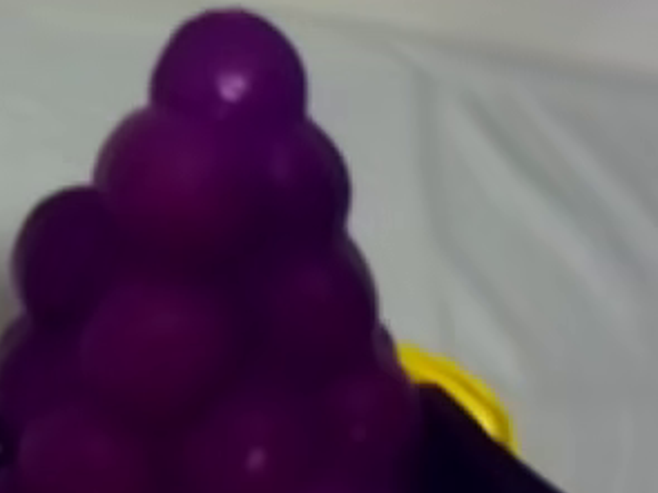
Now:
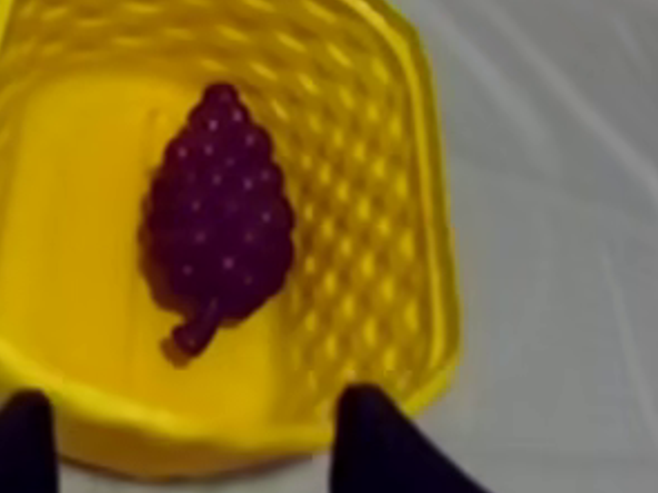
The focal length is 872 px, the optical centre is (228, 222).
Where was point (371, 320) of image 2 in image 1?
out of view
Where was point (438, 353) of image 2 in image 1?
out of view
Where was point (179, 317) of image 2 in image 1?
out of view
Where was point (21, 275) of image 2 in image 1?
out of view
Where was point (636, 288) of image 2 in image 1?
out of view
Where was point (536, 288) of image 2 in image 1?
out of view
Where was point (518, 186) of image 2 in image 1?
[607, 403]
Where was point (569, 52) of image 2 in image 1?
out of view
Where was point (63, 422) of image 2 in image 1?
out of view
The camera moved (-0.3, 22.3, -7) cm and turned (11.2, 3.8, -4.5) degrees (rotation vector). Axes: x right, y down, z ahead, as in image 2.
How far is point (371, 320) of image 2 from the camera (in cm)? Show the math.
Same point in image 1: out of view, so can't triangulate
Depth ≈ 34.4 cm
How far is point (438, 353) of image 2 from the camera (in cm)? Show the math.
Same point in image 1: out of view, so can't triangulate
Depth ≈ 29.9 cm
